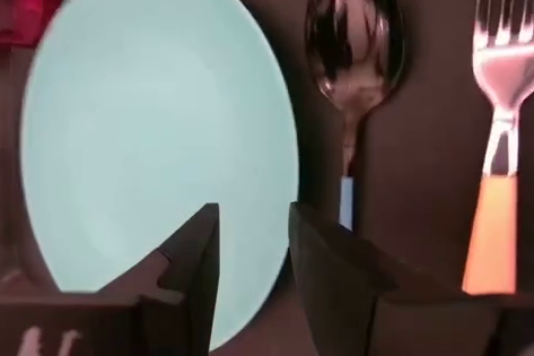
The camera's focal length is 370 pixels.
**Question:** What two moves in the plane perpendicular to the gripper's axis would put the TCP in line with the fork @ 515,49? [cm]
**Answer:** 10.0 centimetres to the right / 4.5 centimetres up.

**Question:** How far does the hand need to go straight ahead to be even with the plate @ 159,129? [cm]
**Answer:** 13.1 centimetres.

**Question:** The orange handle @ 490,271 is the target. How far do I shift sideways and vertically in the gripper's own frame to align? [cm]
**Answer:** 9.2 centimetres to the right / 3.4 centimetres down.

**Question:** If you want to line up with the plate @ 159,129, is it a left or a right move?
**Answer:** Left.

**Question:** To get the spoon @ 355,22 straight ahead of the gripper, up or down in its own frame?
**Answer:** Up.

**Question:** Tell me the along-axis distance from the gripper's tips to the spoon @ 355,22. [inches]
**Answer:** 2.6 inches.

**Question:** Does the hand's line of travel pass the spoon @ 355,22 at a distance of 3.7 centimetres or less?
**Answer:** No.

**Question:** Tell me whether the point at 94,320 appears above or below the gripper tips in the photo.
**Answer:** Below.

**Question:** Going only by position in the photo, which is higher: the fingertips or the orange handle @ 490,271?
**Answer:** The fingertips.

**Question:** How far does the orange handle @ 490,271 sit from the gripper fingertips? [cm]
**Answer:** 10.0 centimetres.

